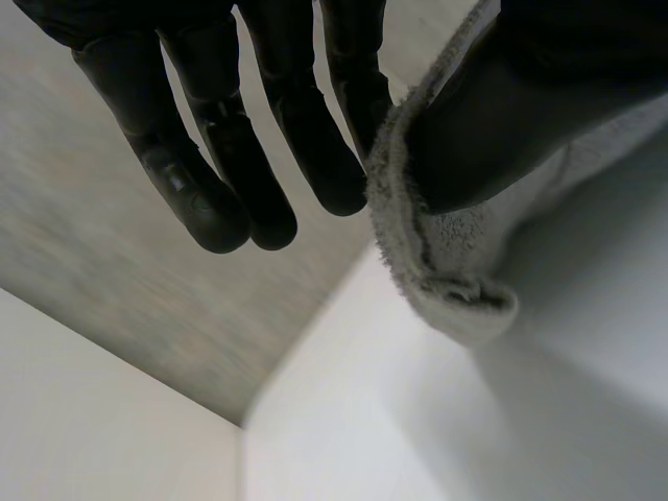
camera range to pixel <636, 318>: 203 millimeters
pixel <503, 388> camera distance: 251 millimeters
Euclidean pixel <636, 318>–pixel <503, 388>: 84 millimeters
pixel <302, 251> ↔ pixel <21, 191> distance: 383 millimeters
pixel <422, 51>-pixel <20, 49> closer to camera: pixel <20, 49>
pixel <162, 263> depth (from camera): 585 millimeters
